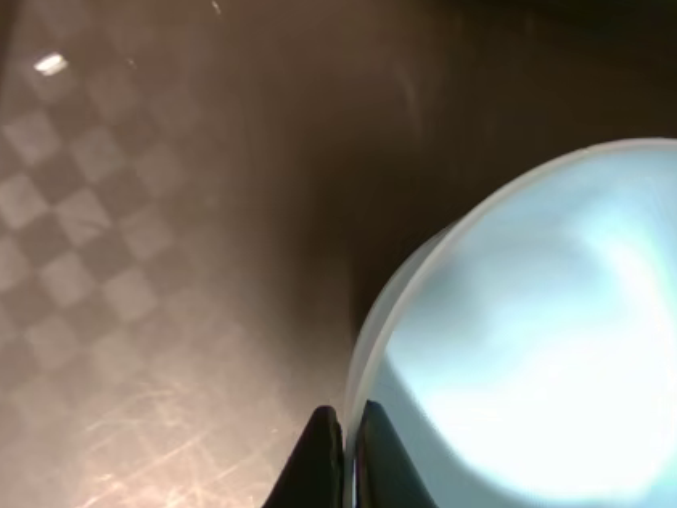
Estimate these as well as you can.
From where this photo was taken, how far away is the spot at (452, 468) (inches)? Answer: 5.5 in.
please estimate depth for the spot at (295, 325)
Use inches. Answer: 5.8 in.
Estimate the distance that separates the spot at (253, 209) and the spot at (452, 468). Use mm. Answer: 89 mm.
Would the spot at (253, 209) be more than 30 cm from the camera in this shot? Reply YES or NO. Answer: NO.
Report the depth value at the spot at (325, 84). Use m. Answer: 0.147 m.
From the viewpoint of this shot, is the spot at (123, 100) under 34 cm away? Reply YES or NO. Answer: YES.
